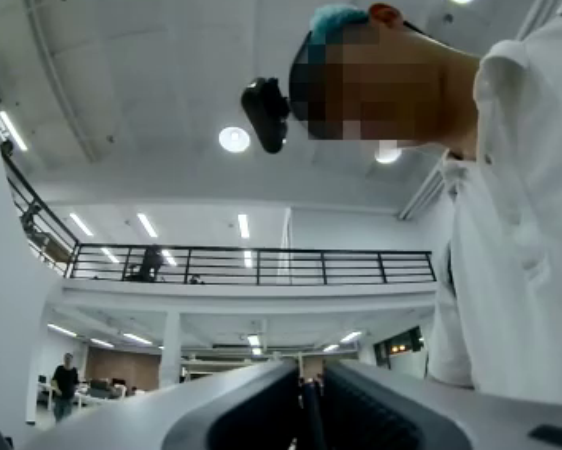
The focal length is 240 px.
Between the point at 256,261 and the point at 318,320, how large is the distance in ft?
5.379

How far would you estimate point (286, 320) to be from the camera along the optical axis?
4.289 metres

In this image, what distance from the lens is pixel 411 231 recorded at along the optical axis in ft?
17.206

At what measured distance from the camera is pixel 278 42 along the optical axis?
374.1cm

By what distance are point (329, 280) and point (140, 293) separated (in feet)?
11.110

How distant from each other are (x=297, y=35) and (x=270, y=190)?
309.7cm

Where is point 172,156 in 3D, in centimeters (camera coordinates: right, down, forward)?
(-251.0, -157.7, 529.7)

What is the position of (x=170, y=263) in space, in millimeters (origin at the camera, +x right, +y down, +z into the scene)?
(-2196, 732, 4566)

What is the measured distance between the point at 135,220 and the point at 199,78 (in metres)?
3.893

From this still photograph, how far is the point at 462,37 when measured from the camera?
2637mm

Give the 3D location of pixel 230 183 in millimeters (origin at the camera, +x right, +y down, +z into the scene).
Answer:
(-1110, -915, 5283)

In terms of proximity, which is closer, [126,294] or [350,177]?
[126,294]

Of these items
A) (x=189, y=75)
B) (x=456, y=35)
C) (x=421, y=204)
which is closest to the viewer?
(x=456, y=35)

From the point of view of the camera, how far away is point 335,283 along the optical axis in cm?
414.0

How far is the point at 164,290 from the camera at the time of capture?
12.518 ft

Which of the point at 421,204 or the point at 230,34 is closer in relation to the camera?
the point at 230,34

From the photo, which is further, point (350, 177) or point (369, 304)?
point (350, 177)

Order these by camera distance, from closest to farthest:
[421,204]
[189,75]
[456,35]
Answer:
[456,35] → [189,75] → [421,204]

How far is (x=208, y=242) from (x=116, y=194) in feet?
8.846

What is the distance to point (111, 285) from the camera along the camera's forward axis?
3746mm

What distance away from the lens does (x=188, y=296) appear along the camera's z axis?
12.623 ft

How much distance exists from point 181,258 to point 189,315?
1.228m

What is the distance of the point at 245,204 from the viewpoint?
532.5 centimetres
